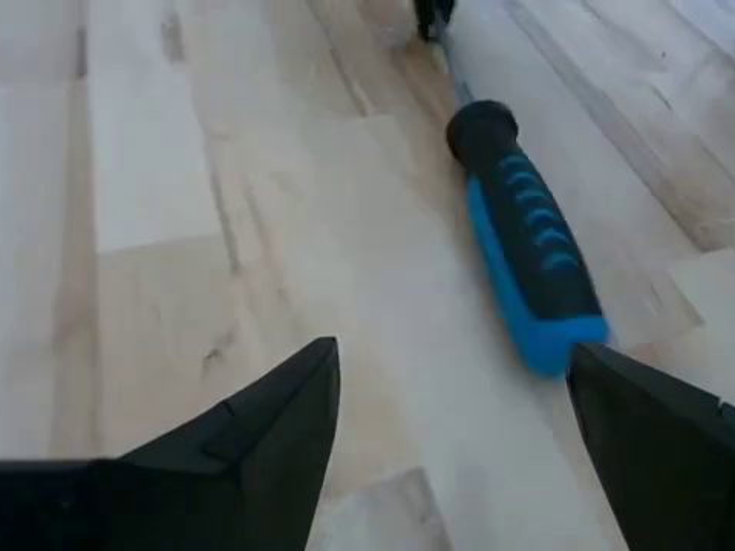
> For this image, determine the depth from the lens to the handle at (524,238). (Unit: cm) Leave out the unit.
17.6
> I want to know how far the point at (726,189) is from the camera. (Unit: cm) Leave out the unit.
24.3
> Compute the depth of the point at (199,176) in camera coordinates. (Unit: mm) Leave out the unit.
213
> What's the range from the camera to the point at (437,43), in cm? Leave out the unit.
29.0
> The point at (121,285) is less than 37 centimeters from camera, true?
Yes
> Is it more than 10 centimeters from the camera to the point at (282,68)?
Yes
